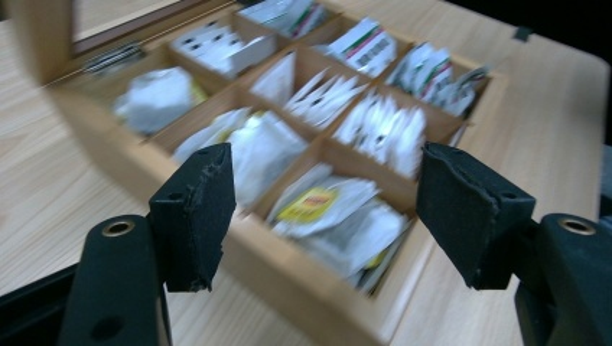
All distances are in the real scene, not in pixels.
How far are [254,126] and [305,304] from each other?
0.102m

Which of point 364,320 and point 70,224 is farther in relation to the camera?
point 70,224

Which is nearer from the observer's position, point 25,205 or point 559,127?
point 25,205

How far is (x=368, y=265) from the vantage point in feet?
0.513

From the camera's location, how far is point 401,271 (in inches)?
5.39

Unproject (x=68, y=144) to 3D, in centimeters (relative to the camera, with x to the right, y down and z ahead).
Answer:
(-19.0, -2.3, 24.9)

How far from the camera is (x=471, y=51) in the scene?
1.346 feet

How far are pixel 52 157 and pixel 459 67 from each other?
326mm

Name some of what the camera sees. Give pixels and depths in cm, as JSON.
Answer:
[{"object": "yellow label", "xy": [318, 206], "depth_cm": 15.9}]

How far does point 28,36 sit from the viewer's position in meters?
0.151

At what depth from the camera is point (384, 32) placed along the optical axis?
0.263m

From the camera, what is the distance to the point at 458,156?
0.084m

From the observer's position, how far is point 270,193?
6.45 inches

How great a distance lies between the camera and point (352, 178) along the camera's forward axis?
18.6 centimetres

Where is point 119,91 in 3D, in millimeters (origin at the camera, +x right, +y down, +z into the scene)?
(-125, -55, 208)

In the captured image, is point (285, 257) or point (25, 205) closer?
point (285, 257)

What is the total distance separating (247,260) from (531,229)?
0.390 feet

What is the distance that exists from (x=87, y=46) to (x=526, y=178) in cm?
35.1
